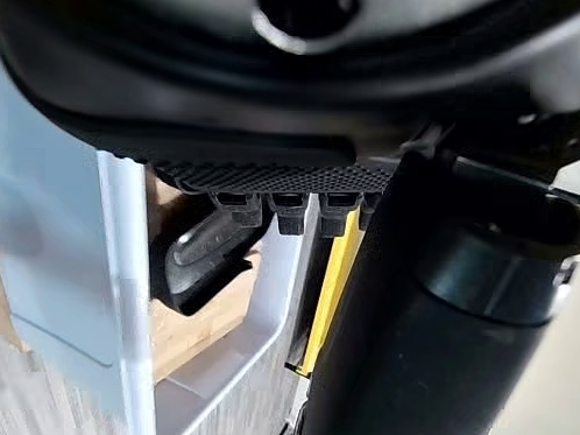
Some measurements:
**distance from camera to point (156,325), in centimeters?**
53.4 cm.

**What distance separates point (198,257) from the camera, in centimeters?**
48.4 cm.

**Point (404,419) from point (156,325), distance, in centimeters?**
53.6 cm.

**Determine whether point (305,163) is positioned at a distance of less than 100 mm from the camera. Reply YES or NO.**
YES.

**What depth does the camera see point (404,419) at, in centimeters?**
6.0 cm.

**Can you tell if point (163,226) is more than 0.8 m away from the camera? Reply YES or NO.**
NO.

